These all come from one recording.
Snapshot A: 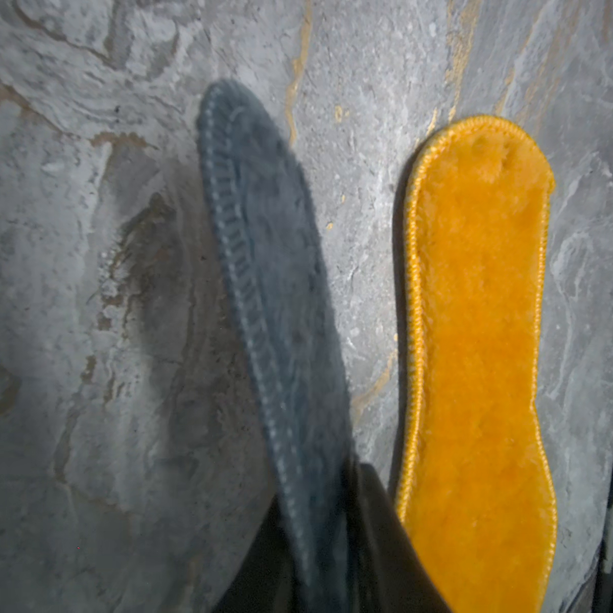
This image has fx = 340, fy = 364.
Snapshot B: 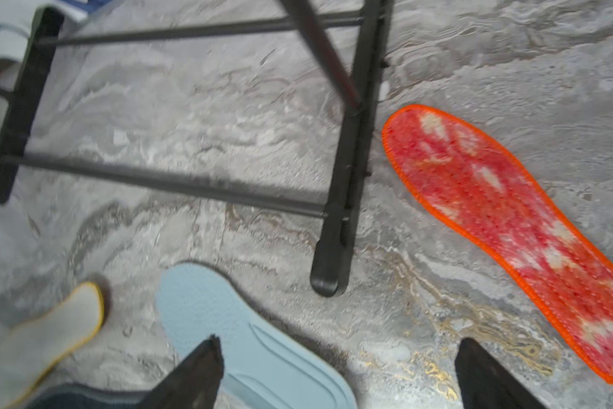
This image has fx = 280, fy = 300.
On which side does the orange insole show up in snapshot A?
right
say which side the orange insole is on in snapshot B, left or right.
right
